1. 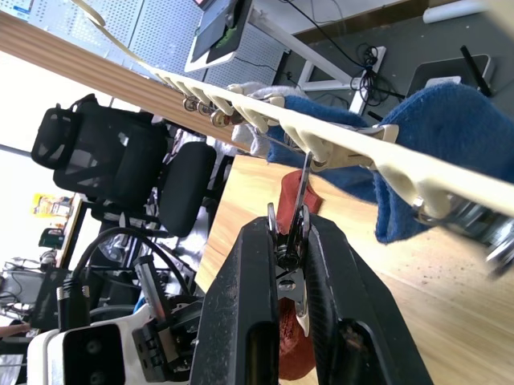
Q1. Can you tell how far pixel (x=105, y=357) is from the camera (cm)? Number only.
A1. 16.7

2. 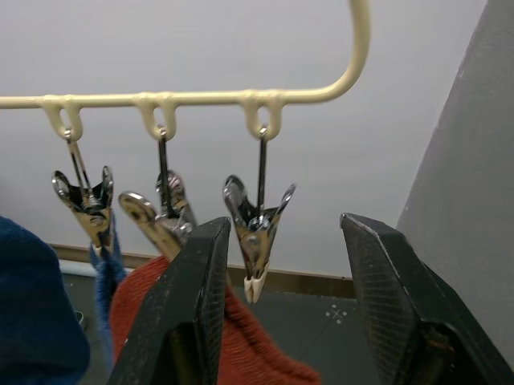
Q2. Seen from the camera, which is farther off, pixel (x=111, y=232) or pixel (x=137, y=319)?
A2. pixel (x=111, y=232)

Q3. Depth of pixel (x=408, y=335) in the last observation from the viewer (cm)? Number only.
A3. 6.3

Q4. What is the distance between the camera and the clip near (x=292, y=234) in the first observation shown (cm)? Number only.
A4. 9.6

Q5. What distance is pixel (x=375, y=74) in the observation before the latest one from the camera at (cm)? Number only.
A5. 117.3

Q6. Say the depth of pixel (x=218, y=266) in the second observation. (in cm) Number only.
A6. 8.1

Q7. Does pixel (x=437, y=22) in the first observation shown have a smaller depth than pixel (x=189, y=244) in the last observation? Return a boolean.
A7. false

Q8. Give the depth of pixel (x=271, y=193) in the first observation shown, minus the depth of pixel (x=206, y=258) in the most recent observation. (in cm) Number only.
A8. 48.7

